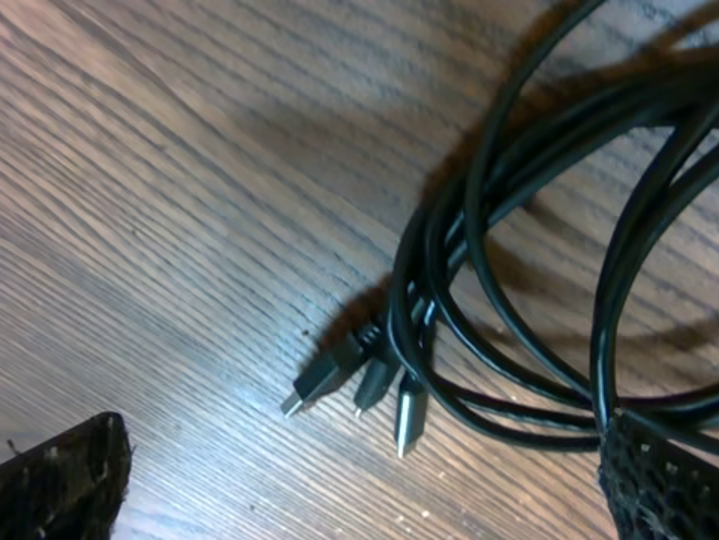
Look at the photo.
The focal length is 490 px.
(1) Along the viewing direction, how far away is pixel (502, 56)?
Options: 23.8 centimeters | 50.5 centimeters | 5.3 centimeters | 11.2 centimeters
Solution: 11.2 centimeters
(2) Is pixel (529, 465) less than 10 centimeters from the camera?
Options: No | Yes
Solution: No
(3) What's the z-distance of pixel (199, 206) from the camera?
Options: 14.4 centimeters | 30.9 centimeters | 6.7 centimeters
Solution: 14.4 centimeters
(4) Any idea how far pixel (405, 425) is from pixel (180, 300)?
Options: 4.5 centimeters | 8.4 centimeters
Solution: 8.4 centimeters
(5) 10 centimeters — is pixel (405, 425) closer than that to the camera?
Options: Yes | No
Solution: No
